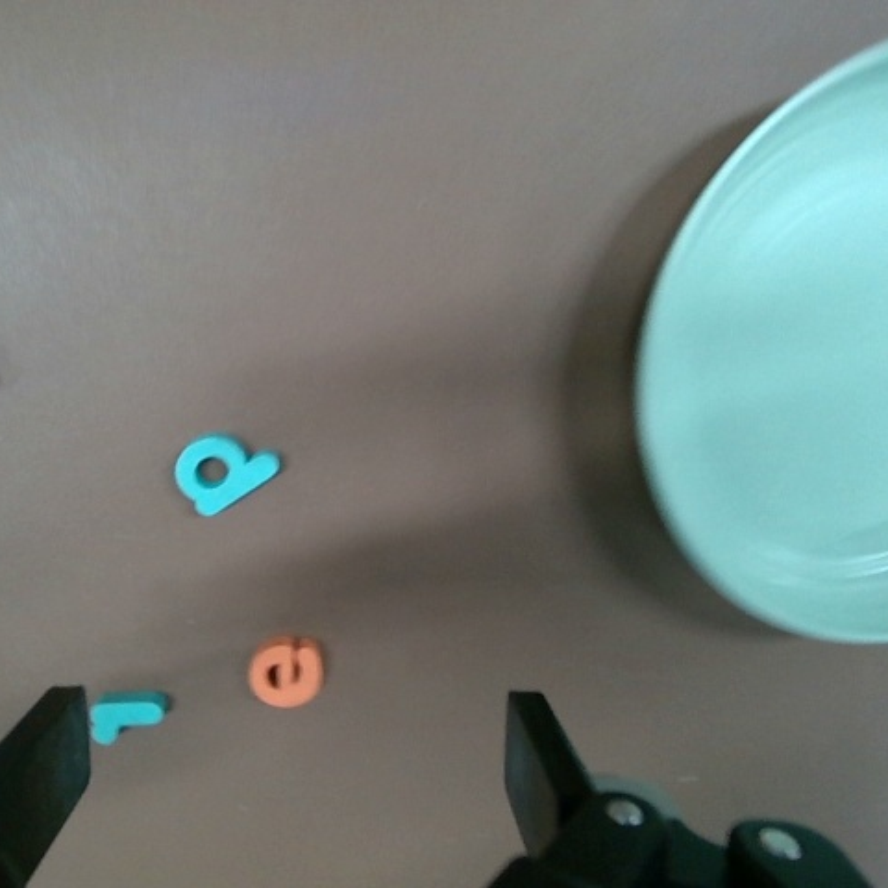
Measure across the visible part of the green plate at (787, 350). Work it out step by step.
Actual size ≈ 17.2 cm
Edges: (787, 102), (787, 628)
Size in pixels = 628 - 102 = 526 px
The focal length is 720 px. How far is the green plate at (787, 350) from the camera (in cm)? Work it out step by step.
Distance from the camera = focal length × actual size / size in pixels = 720 × 17.2 / 526 = 23.5 cm
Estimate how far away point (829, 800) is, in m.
0.297
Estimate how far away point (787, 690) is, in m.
0.285
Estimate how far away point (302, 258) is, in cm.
23.8
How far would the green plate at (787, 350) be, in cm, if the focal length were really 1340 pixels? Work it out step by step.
Distance from the camera = focal length × actual size / size in pixels = 1340 × 17.2 / 526 = 43.8 cm
